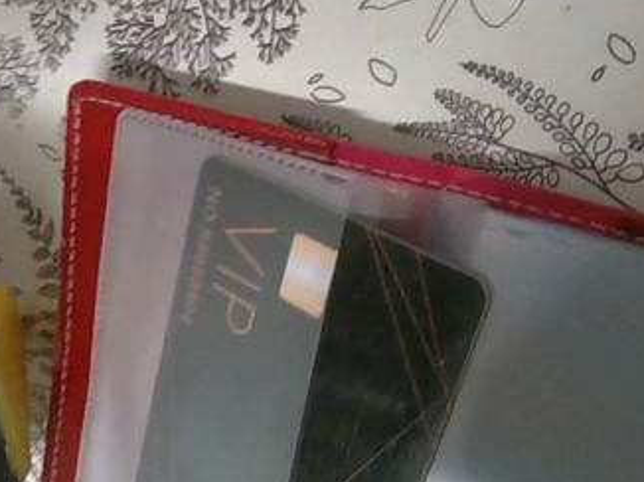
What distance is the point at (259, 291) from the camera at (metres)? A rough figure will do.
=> ~0.13 metres
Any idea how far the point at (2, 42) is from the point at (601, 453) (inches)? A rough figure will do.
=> ~6 inches
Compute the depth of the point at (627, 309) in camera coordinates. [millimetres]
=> ~97 millimetres
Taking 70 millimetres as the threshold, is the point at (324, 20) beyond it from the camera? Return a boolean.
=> True
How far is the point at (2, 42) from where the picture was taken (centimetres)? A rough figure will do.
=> ~17 centimetres
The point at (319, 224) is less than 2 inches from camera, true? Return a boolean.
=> False
